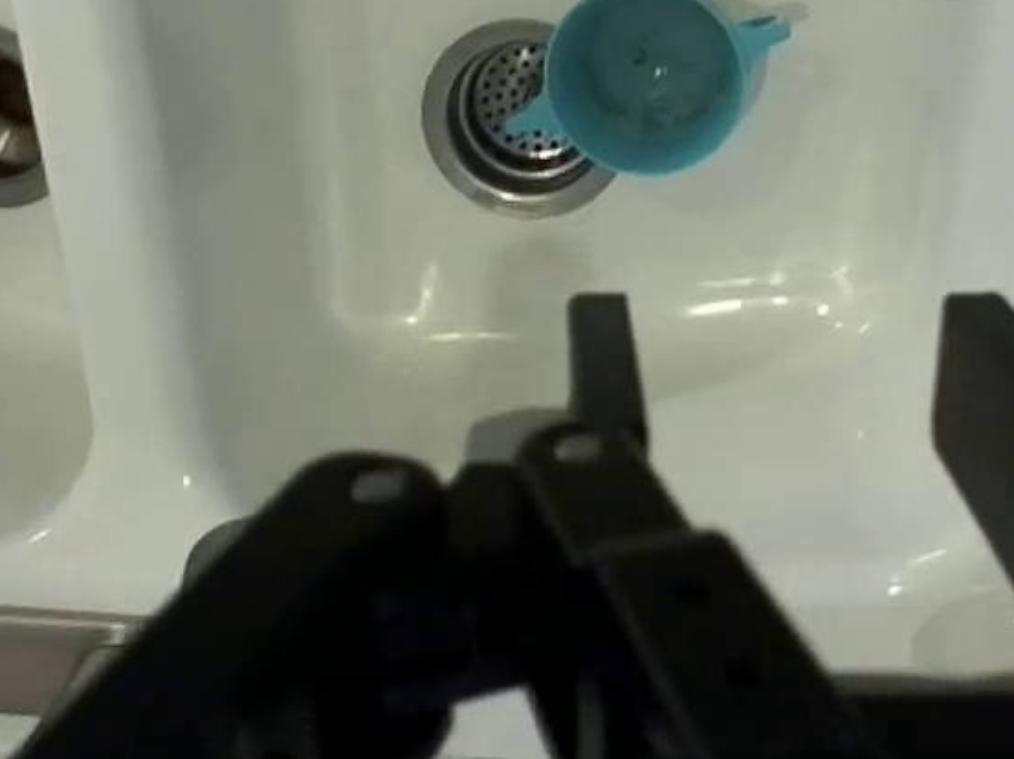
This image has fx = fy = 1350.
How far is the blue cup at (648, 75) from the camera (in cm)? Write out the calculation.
Real span ≈ 10.1 cm
Opposite edges: (555, 28), (740, 122)
Apparent span = √((740 − 555)² + (122 − 28)²) = 208 px
Distance = focal length × real span / apparent span = 1350 × 10.1 / 208 = 65.6 cm
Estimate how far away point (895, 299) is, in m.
0.698
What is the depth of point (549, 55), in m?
0.647
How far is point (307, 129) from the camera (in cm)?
72.9
